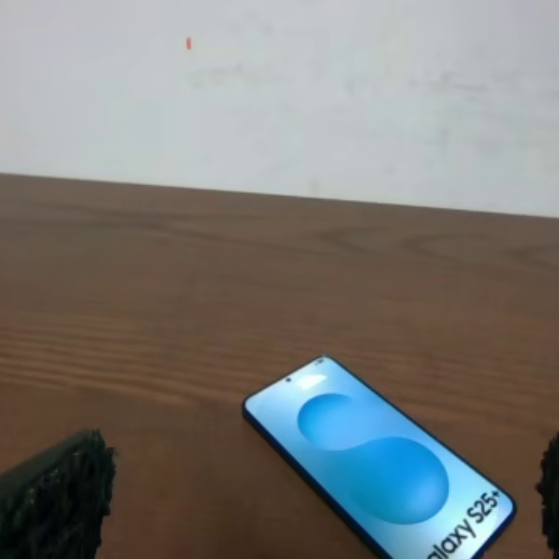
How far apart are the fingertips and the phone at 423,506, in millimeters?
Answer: 192 mm
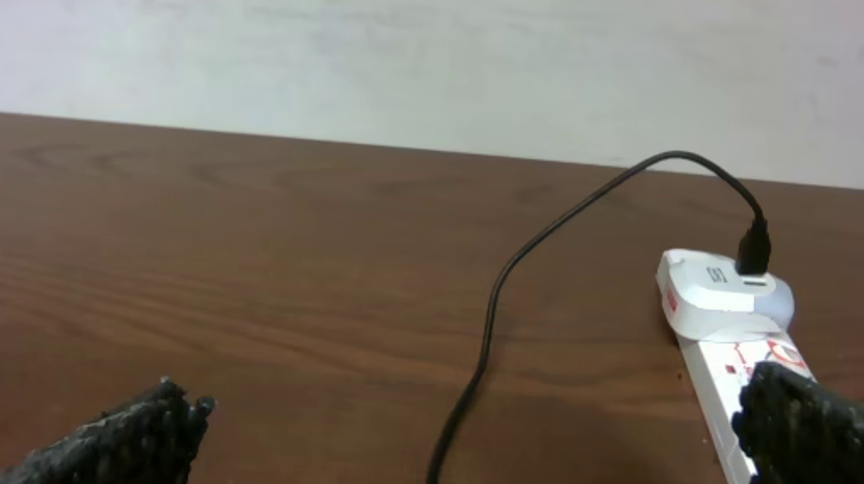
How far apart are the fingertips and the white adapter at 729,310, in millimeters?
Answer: 272 mm
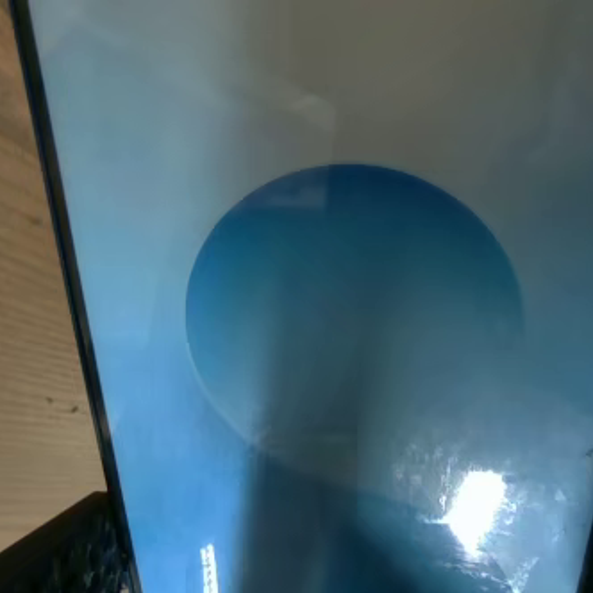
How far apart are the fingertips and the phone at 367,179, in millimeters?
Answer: 57 mm
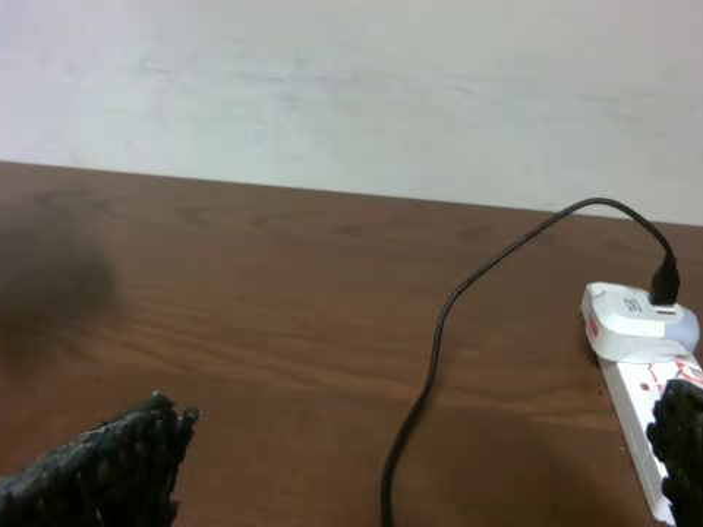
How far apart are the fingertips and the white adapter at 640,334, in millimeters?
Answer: 270 mm
